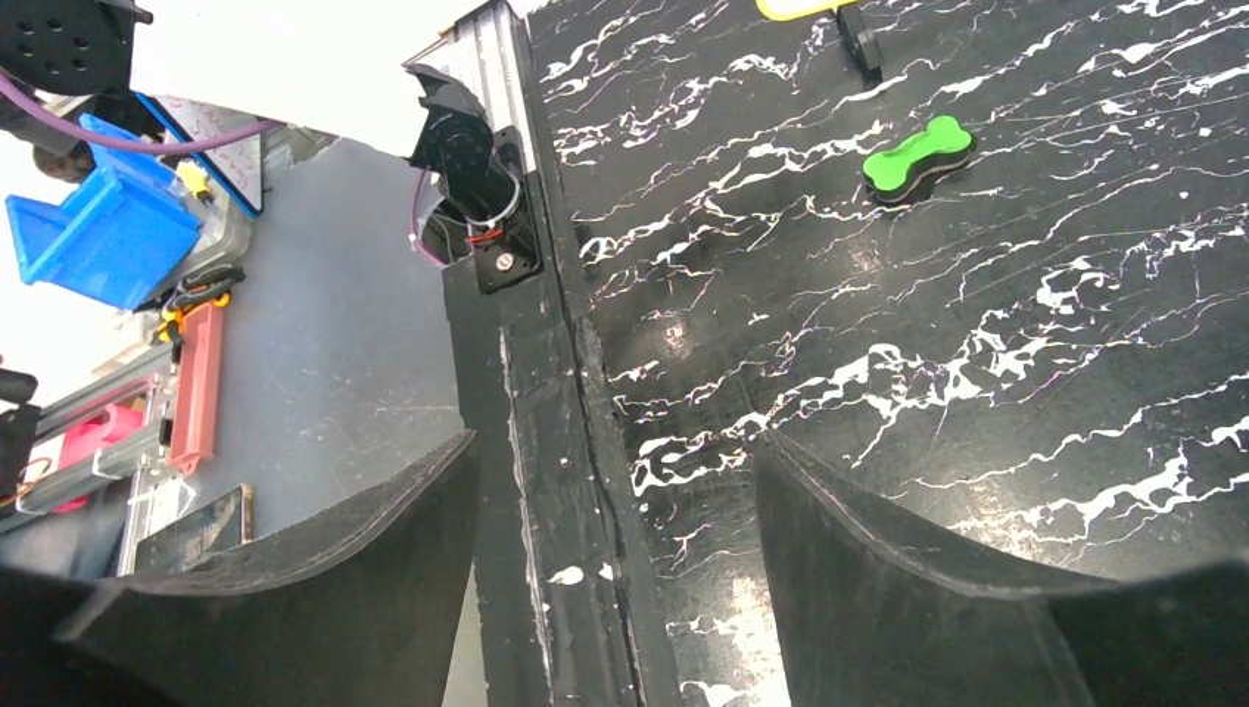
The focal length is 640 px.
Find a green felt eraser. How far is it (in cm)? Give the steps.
Position in the image: (934, 150)
Edge pixels: (869, 186), (967, 131)
Size in the image = sqrt((967 - 869)^2 + (186 - 131)^2) = 112 px
Real size: about 7.8 cm
Depth = focal length * real size / size in the image = 640 * 7.8 / 112 = 44.6 cm
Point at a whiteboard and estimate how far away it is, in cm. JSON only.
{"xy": [196, 121], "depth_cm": 75.7}
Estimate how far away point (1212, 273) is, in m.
0.386
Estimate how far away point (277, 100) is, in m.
0.452
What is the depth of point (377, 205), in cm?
75.3
